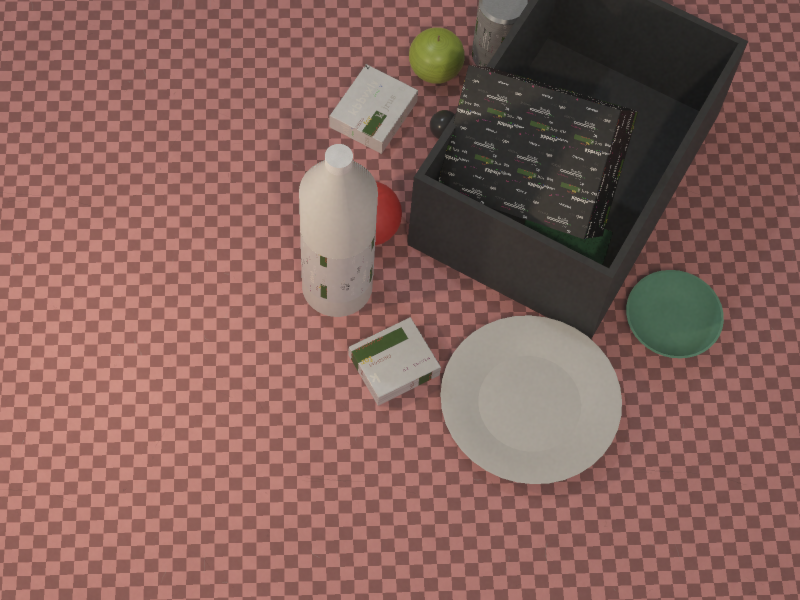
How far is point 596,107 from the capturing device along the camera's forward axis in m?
1.83

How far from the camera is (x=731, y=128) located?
213.4cm

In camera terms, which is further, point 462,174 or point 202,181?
point 202,181

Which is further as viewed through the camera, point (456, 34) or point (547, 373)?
point (456, 34)

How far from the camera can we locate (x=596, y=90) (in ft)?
7.05

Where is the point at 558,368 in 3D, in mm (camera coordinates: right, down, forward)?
(193, 83, 1968)

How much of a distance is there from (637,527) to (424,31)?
2.300 feet

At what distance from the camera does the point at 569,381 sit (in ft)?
6.43

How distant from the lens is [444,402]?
75.75 inches

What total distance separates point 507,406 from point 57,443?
1.759ft

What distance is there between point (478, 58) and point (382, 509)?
63.1cm

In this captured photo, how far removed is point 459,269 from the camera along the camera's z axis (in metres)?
2.02

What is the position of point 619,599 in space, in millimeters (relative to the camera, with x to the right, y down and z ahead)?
(251, 343, 1849)

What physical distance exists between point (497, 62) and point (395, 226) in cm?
23.6

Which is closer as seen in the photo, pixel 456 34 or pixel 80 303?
pixel 80 303

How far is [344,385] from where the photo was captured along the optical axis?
1951mm

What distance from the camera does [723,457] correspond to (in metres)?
1.93

